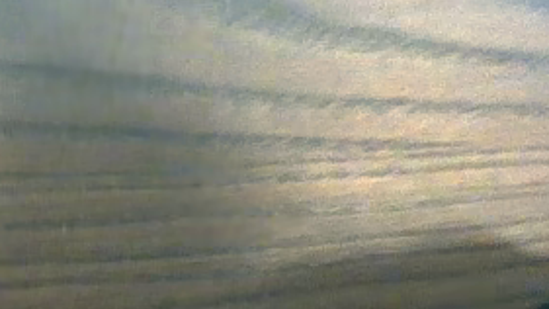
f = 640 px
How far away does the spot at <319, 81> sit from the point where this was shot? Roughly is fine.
0.16 m
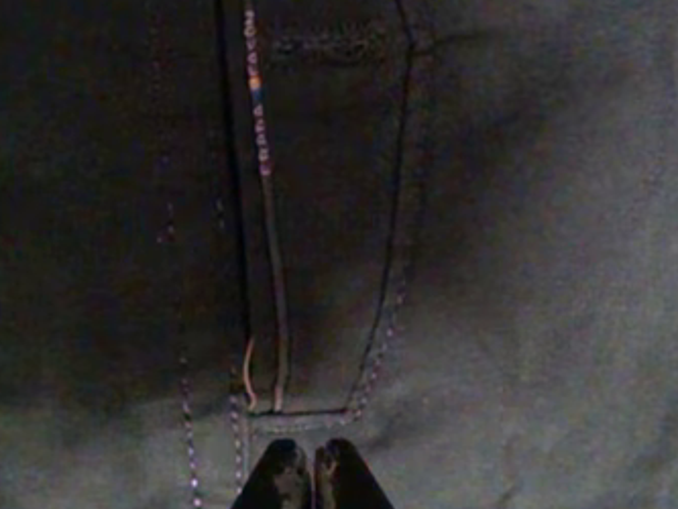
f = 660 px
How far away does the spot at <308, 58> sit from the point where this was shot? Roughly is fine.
0.11 m
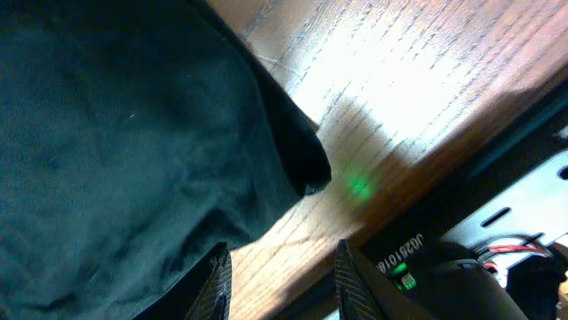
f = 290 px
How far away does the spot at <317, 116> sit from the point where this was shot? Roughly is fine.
0.13 m
